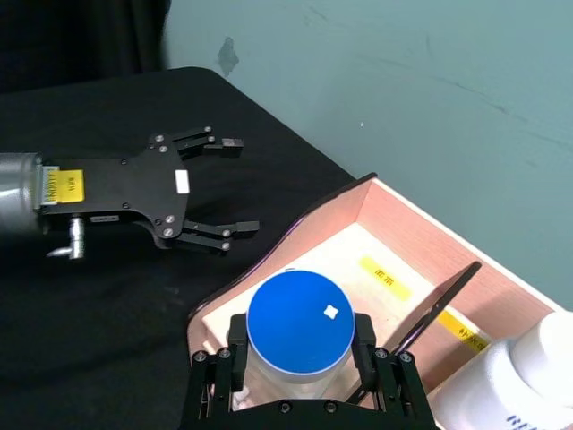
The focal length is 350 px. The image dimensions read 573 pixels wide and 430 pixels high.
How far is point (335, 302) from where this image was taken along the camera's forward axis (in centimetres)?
15.6

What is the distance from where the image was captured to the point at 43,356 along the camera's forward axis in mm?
292

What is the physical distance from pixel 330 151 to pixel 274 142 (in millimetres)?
93

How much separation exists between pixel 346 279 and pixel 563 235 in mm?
244

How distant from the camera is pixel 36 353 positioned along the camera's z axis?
0.29 meters

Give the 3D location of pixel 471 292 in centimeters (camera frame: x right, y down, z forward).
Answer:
(14.6, 6.0, 27.4)

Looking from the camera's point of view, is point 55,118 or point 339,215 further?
point 55,118

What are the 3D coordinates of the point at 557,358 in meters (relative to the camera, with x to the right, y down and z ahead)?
(0.113, 0.060, 0.145)

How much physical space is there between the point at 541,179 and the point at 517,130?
5.5 centimetres

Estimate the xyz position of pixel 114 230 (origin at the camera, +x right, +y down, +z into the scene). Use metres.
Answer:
(-0.193, 0.018, 0.398)

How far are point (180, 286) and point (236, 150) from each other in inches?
6.03

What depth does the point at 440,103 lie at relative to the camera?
0.40 m

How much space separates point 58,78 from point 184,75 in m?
0.34

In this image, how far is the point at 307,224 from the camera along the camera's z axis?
0.27 metres

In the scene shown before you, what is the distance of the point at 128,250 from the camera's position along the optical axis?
38.2 cm

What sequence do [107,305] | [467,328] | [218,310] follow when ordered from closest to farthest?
[467,328] → [218,310] → [107,305]

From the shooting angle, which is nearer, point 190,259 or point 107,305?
point 107,305

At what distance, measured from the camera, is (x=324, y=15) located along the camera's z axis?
477 millimetres

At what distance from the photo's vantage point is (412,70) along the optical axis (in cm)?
41.2

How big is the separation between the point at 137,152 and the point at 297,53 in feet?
0.93

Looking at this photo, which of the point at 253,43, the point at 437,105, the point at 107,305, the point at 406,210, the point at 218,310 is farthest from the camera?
the point at 253,43

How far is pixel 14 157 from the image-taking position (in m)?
0.23
